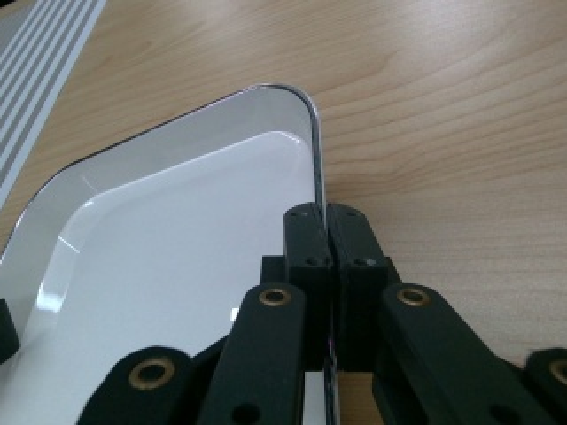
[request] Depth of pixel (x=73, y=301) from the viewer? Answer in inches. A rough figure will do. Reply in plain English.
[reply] Relative to the camera, pixel (x=73, y=301) sits at a depth of 7 in.
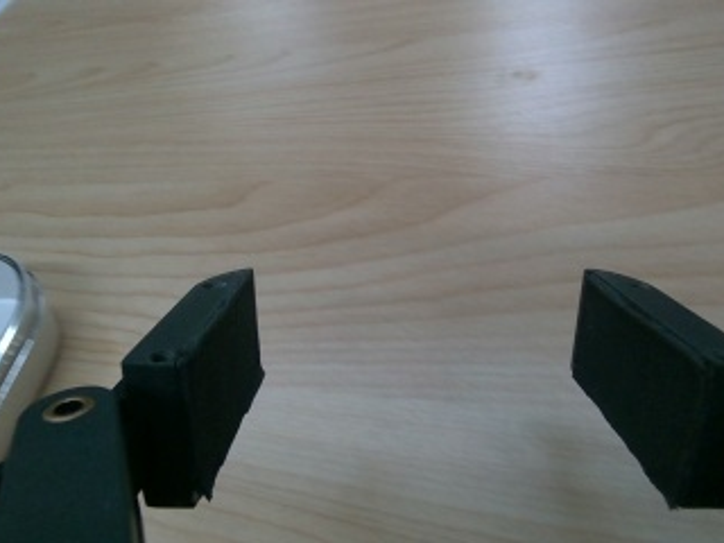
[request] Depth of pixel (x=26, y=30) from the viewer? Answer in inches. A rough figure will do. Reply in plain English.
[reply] Relative to the camera, pixel (x=26, y=30) sits at a depth of 14 in.
